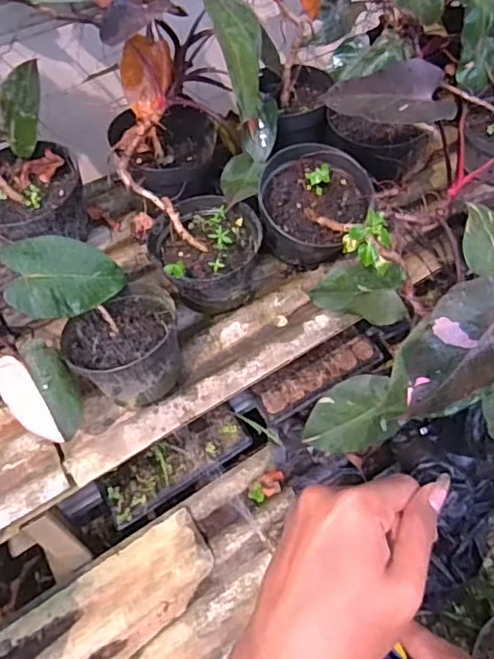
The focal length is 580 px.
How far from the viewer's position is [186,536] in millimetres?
1071

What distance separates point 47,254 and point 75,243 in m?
0.045

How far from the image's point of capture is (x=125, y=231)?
3.485 ft

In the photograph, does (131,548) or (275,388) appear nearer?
(131,548)

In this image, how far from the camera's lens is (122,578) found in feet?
3.417

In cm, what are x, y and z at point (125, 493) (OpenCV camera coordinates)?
(-20.9, 27.4, 106.4)

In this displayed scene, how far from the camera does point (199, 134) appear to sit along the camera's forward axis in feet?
3.480

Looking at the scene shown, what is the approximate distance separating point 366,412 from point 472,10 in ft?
2.399

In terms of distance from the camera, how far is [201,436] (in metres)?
1.108

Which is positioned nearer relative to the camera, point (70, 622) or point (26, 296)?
point (26, 296)

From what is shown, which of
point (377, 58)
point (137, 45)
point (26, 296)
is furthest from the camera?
point (377, 58)

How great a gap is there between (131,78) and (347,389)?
0.624 metres

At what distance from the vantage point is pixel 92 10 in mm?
866

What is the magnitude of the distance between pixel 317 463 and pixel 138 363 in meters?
0.481

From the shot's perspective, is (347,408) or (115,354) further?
(347,408)

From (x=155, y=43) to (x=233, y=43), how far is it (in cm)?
20.7

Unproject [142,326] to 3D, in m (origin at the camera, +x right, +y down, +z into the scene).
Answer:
(-0.149, -0.011, 0.849)

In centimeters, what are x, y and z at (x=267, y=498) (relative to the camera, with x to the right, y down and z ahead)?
(4.0, 29.5, 109.9)

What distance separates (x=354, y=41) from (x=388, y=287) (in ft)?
1.798

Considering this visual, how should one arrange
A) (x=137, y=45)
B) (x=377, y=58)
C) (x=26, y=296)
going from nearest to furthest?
(x=26, y=296) < (x=137, y=45) < (x=377, y=58)

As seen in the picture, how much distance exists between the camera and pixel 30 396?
78.9cm

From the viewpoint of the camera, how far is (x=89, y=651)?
99.5cm

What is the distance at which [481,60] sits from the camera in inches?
40.60
